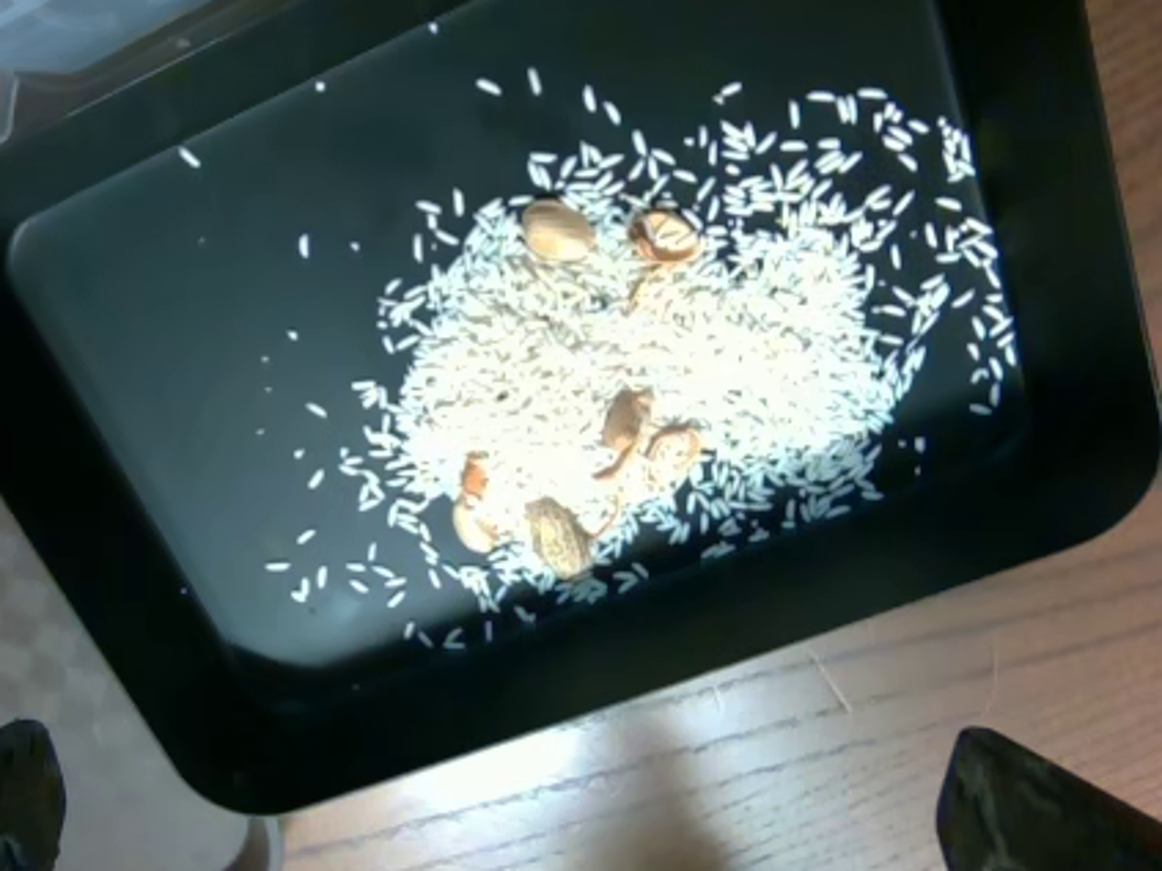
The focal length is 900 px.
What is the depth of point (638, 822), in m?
0.306
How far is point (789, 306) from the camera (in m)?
0.239
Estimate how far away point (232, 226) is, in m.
0.237
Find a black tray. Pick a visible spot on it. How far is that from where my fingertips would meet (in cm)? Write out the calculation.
Where the fingertips would meet: at (486, 804), depth: about 9.5 cm
Black tray: at (92, 273), depth: about 24.3 cm
Forward = object depth - fingertip depth = 24.3 - 9.5 = 14.8 cm
Right of the fingertips: about -10.8 cm
Down from the fingertips: about -9.0 cm
Straight-line distance = sqrt(forward^2 + right^2 + down^2) = sqrt(14.8^2 + (-10.8)^2 + (-9.0)^2) = 20.4 cm
